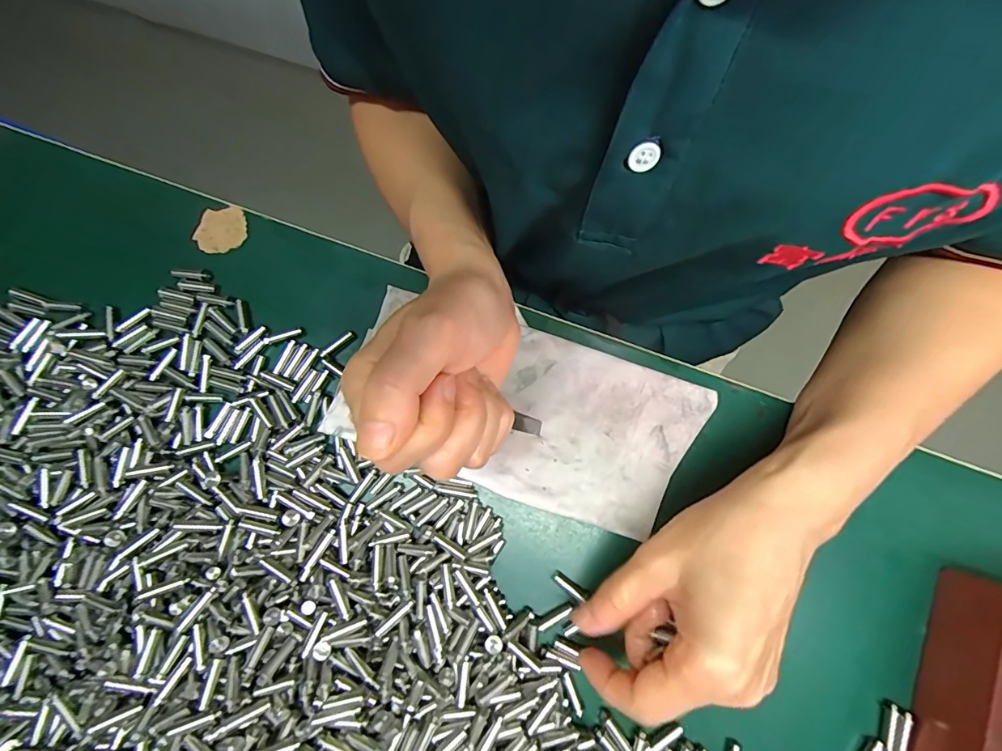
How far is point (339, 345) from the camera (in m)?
0.258
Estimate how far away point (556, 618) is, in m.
0.235
